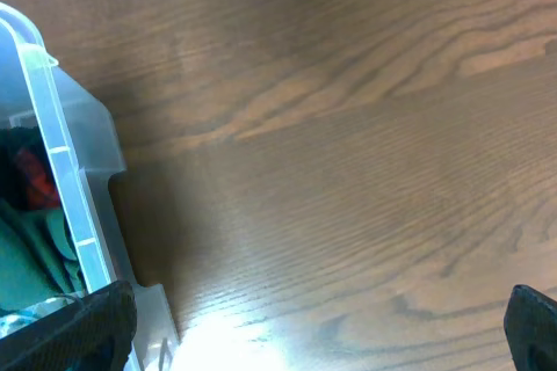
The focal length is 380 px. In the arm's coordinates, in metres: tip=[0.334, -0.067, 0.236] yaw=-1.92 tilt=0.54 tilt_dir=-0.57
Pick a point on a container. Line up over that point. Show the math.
Container: at (62, 177)
Going straight down, the gripper lands at: (285, 240)
Error right in the picture ≈ -0.124 m
Error up in the picture ≈ 0.043 m
Picture right, in the arm's axes = (cos(yaw), sin(yaw)) = (cos(-1.92), sin(-1.92)) = (-0.342, -0.940)
Picture up, in the arm's axes = (-sin(yaw), cos(yaw)) = (0.940, -0.342)
Move = error right * picture right + error up * picture up = -0.124 * (-0.342, -0.940) + 0.043 * (0.940, -0.342) = (0.083, 0.102) m
Goal = tip + move = (0.334, -0.067) + (0.083, 0.102) = (0.417, 0.035) m
Distance to move = sqrt(0.083^2 + 0.102^2) = 0.132 m
Already lined up (within 0.02 m)? 0.132 >= 0.02, so no
